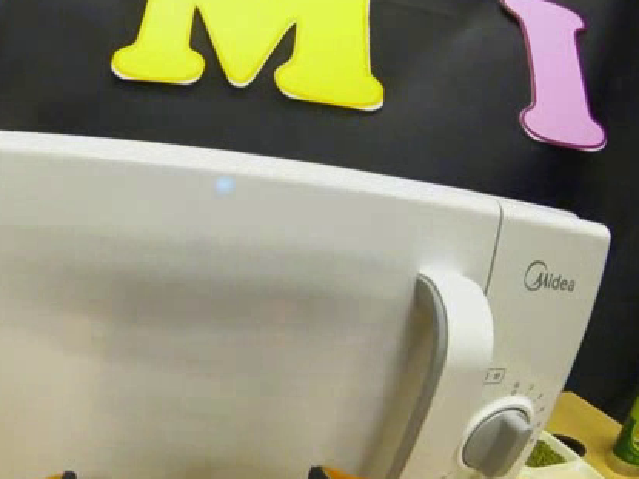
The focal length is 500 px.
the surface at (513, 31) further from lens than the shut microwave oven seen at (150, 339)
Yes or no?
Yes
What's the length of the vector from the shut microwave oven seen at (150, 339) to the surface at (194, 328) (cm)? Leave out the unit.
1.6
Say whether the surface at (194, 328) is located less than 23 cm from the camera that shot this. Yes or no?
Yes
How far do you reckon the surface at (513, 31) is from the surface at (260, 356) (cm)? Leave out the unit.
72.4
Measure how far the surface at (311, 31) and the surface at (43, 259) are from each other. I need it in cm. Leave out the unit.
55.7
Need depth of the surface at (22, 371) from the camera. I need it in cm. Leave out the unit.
14.1
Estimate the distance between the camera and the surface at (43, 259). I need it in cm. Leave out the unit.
13.7
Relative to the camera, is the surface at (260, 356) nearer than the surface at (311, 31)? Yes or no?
Yes
